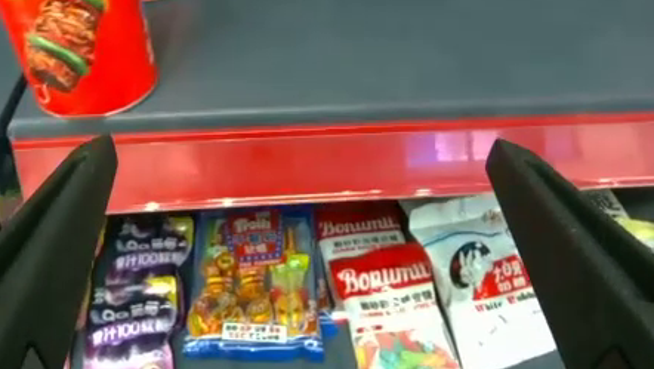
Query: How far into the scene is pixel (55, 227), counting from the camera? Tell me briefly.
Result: Estimated at 9.0 cm.
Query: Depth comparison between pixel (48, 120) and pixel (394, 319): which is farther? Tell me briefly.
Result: Pixel (394, 319) is more distant.
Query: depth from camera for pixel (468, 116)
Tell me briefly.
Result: Pixel (468, 116) sits about 25.2 cm away.
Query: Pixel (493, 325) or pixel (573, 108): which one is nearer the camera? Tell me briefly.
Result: Looks like pixel (573, 108).
